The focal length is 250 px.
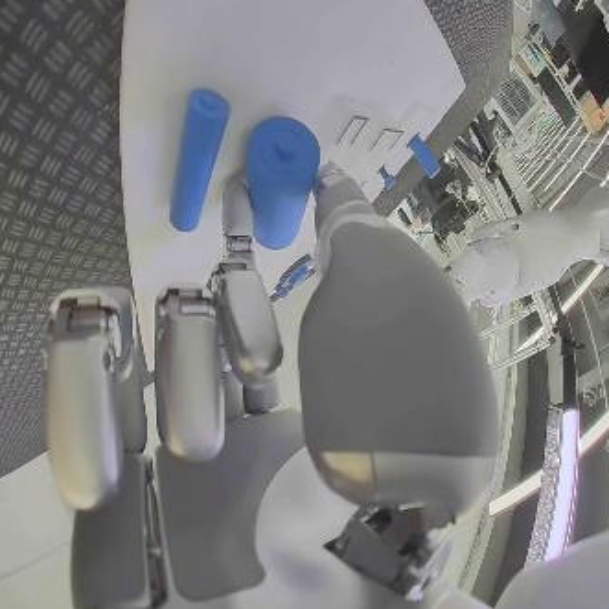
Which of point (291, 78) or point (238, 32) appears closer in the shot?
point (238, 32)

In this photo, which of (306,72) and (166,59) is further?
(306,72)

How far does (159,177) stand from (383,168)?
0.787 feet

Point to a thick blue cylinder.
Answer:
(284, 181)

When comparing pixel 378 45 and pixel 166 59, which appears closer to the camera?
pixel 166 59

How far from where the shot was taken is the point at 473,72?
0.23m

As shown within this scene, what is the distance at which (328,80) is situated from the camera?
102 mm

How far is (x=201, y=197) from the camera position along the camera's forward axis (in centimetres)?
8.8

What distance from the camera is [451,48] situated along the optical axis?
5.93 inches

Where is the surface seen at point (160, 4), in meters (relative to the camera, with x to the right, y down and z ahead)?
(-0.036, -0.061, 0.037)

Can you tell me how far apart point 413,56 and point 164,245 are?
191 millimetres

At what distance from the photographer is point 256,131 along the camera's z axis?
0.316ft

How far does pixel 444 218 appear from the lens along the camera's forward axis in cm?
172.2

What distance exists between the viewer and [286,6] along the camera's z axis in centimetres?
5.9

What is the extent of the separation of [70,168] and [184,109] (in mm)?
44

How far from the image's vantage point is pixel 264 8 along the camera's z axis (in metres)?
0.06

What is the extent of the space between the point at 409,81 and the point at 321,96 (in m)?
0.10

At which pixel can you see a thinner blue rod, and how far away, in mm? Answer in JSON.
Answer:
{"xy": [201, 157], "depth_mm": 72}

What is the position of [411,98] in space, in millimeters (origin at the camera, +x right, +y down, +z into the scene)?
(96, -138, 173)
